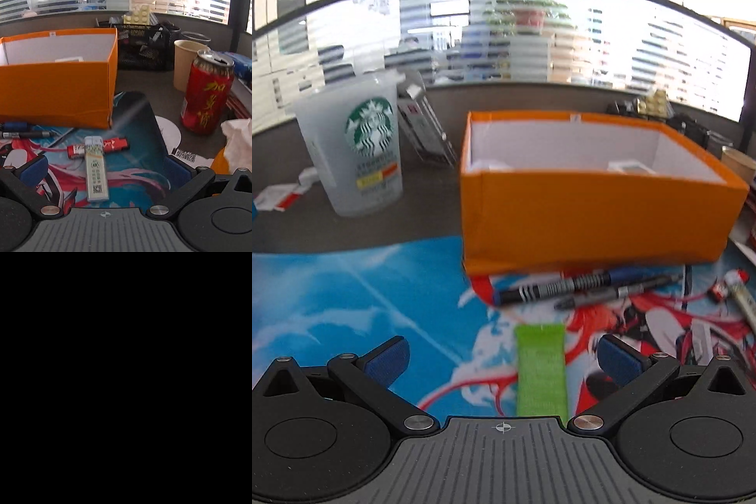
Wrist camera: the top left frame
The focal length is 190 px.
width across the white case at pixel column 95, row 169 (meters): 0.022
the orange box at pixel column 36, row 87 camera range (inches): 9.2
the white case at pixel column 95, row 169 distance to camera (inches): 7.8
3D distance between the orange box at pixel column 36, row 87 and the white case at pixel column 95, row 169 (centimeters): 13.1
